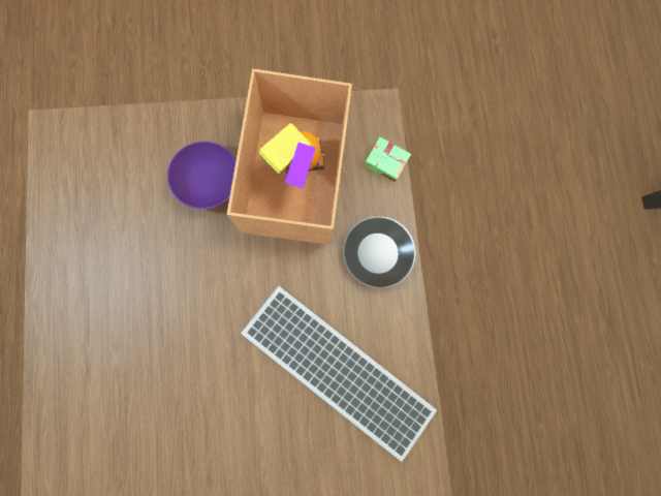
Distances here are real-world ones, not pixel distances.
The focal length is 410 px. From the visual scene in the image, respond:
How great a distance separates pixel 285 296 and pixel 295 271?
2.43 inches

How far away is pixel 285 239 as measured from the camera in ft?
3.07

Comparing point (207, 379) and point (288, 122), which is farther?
point (288, 122)

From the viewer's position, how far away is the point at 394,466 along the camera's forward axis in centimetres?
87.0

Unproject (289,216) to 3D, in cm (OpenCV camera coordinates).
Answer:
(-9.4, -7.2, 94.1)

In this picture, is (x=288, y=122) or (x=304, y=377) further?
(x=288, y=122)

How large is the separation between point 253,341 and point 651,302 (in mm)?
1849

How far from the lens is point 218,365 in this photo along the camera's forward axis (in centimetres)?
88.2

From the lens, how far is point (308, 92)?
0.86 metres

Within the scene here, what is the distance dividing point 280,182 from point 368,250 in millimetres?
257

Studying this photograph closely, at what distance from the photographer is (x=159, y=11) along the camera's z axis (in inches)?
75.32

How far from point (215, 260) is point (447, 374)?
1207 mm

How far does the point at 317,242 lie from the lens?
3.044ft

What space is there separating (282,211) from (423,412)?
53.8cm

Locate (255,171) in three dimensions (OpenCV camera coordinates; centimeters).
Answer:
(-17.4, -17.9, 95.4)

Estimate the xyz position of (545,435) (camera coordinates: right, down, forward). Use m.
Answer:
(0.894, 0.778, 1.704)

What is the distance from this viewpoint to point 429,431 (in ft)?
2.90

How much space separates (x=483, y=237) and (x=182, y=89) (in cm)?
151.0

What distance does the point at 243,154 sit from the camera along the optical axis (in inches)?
32.06

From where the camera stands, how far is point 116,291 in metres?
0.90
